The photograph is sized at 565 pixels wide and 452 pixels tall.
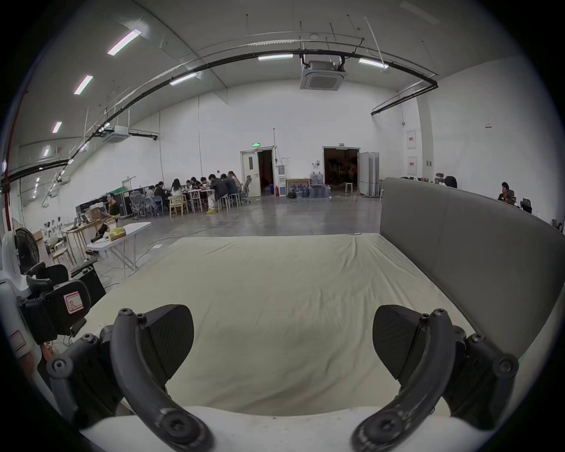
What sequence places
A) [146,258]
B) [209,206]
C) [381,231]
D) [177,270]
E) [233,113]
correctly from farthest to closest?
[233,113]
[209,206]
[146,258]
[381,231]
[177,270]

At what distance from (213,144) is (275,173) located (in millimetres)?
3125

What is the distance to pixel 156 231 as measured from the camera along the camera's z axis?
3505mm

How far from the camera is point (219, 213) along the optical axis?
4.750m

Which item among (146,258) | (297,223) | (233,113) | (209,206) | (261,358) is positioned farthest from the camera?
(233,113)

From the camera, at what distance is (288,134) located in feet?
20.413

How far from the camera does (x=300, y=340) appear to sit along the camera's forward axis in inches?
20.10

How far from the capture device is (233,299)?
733mm

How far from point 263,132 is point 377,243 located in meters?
6.636

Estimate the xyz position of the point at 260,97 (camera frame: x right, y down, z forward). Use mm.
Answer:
(-943, -5452, 5689)

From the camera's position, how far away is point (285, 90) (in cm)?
554.3

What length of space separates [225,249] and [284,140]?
628.1 centimetres

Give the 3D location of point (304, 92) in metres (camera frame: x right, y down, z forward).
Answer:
(0.932, -5.638, 5.532)

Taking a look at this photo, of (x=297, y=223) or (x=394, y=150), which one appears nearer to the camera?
(x=297, y=223)

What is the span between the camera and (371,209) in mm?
4338

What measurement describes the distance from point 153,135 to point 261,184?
20.754ft

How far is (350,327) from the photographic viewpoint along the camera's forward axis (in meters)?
0.539

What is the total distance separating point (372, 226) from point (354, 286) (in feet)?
8.799

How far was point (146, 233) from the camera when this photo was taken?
339.8 cm

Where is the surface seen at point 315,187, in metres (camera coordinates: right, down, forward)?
(1.271, -1.501, 6.243)

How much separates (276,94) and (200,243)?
7.101m

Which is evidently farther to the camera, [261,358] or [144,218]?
[144,218]

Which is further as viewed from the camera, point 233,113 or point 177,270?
point 233,113
